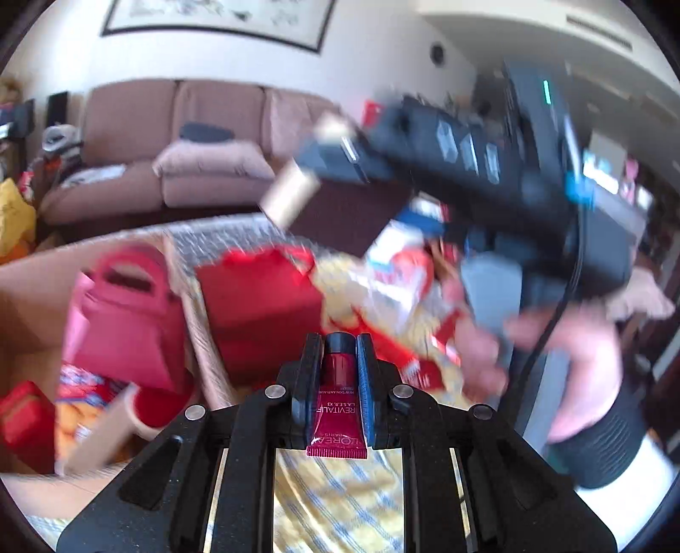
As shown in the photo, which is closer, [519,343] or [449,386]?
[519,343]

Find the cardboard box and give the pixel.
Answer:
[39, 297]

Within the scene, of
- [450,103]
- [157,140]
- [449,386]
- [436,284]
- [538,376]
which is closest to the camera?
[538,376]

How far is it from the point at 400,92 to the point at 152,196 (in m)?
2.60

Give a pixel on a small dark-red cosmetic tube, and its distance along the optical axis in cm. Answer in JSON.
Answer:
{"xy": [337, 409], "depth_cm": 8.4}

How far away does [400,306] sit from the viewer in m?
0.39

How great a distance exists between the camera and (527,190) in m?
0.07

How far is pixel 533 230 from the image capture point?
80mm

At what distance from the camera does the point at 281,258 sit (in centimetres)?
34.0

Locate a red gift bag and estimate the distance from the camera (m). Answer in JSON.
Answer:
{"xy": [127, 323], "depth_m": 0.157}

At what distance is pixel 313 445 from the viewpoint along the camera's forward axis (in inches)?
2.82

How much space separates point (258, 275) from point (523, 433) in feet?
0.97

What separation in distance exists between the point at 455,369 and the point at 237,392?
1.094 feet

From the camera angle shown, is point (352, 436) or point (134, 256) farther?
point (134, 256)

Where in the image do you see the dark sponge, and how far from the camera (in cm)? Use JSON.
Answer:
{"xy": [345, 220], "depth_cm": 16.3}

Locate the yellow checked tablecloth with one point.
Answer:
[340,502]

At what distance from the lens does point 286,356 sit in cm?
29.9

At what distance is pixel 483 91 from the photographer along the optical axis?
2.83m

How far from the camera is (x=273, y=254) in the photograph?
0.34 meters

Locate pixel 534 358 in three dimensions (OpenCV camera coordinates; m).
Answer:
(0.094, 0.040, 0.095)

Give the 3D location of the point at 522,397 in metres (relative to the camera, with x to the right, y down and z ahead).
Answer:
(0.093, 0.062, 0.097)

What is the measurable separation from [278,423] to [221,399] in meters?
0.08
